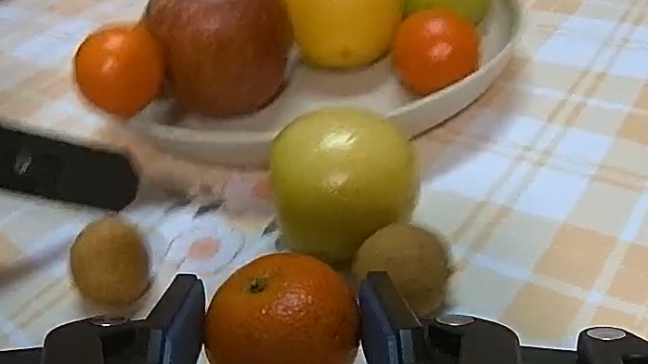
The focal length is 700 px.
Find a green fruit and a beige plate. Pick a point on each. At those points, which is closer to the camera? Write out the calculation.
Green fruit: pixel (342, 167), depth ≈ 19.5 cm
Beige plate: pixel (223, 142), depth ≈ 24.0 cm
Compare the depths: 19.5 < 24.0
Closer: green fruit
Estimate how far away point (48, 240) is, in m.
0.254
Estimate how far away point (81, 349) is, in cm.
9.1
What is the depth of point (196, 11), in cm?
26.4
